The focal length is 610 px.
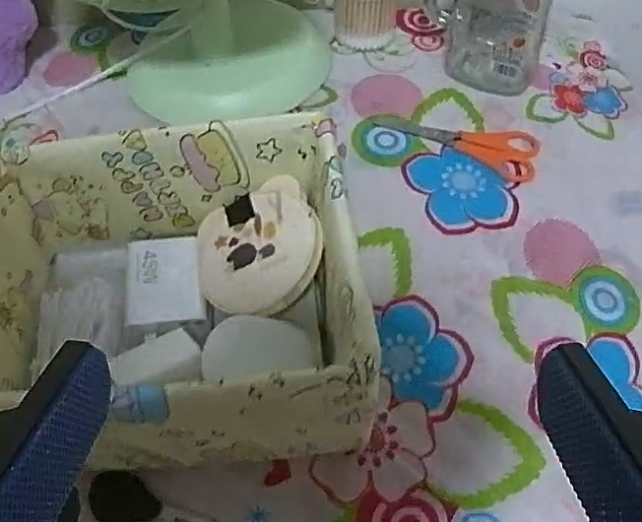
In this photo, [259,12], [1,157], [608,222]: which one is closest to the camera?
[1,157]

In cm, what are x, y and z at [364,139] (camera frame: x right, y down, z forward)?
(3.3, -9.0, 44.1)

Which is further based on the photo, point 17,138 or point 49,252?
point 17,138

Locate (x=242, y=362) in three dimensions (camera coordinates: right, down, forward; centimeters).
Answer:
(-3.7, 4.9, 28.7)

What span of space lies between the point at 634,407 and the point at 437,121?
0.257 m

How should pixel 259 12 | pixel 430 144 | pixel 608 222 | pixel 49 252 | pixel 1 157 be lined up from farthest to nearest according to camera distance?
pixel 259 12 → pixel 430 144 → pixel 608 222 → pixel 49 252 → pixel 1 157

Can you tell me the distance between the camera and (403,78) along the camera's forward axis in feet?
1.583

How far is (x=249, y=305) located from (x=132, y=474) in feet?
0.368

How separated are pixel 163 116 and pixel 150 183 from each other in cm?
15.0

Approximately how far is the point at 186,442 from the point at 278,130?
0.166 metres

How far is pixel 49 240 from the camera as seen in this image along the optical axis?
0.355 metres

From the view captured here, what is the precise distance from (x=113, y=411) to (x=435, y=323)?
19.7cm

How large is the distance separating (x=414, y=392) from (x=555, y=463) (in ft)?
0.289

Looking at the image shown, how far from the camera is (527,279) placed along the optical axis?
36.5 cm

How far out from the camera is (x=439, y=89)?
0.474 meters

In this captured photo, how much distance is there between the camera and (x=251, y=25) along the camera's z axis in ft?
1.615

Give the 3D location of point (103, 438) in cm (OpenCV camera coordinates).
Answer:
(-9.5, 8.0, 24.8)

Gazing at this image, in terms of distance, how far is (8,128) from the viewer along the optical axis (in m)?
0.464

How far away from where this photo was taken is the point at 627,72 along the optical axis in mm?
622

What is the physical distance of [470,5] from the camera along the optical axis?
1.356 ft

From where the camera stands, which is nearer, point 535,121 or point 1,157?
point 1,157

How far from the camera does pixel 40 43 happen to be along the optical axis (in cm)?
53.6

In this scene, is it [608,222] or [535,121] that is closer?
[608,222]
